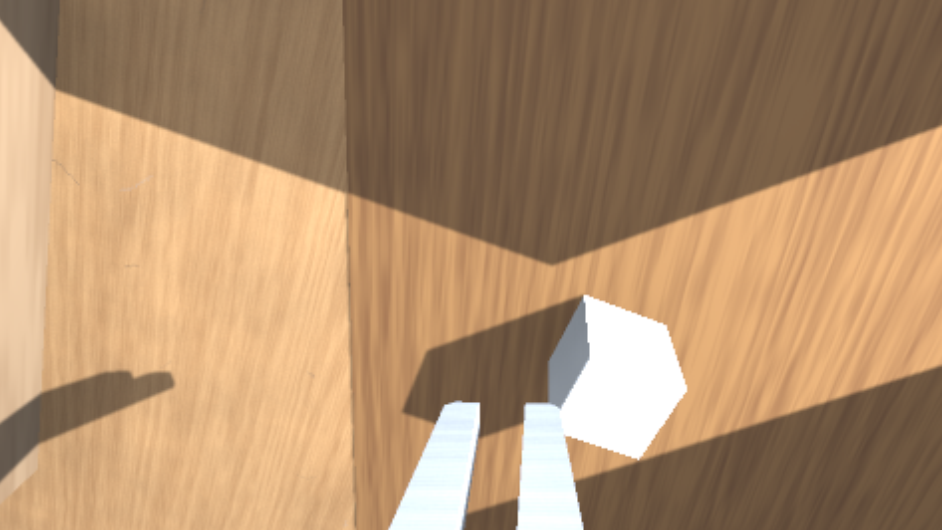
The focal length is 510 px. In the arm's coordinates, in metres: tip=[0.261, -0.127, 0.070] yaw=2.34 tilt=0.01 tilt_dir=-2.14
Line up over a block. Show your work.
Block: at (614, 377)
Going straight down, the gripper lands at: (523, 241)
Offset right in the picture ≈ 0.029 m
Offset up in the picture ≈ -0.029 m
Picture right, in the arm's axes = (cos(yaw), sin(yaw)) = (cos(2.34), sin(2.34)) = (-0.696, 0.718)
Picture up, in the arm's axes = (-sin(yaw), cos(yaw)) = (-0.718, -0.696)
Move = offset right × picture right + offset up × picture up = 0.029 × (-0.696, 0.718) + (-0.029) × (-0.718, -0.696) = (0.001, 0.041) m
Goal = tip + move = (0.261, -0.127) + (0.001, 0.041) = (0.262, -0.086) m
Distance to move = √(0.001² + 0.041²) = 0.041 m
Lined up before the move (within 0.02 m)? 0.041 ≥ 0.02, so no
